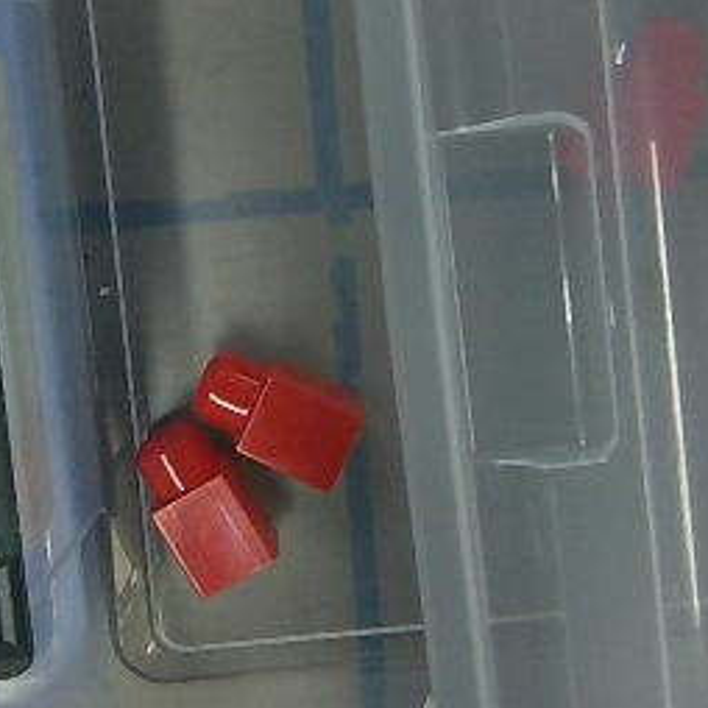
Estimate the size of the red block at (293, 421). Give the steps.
True span ≈ 5.6 cm
Edges: (202, 381), (353, 448)
Span in pixels = √((353 − 202)² + (448 − 381)²) = 165 px
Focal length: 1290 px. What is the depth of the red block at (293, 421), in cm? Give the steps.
Distance = focal length × true span / span in pixels = 1290 × 5.6 / 165 = 43.8 cm
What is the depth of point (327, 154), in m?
0.466
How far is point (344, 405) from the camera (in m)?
0.445
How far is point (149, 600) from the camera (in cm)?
48.4
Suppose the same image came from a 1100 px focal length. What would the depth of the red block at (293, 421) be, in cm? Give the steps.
Distance = focal length × true span / span in pixels = 1100 × 5.6 / 165 = 37.3 cm
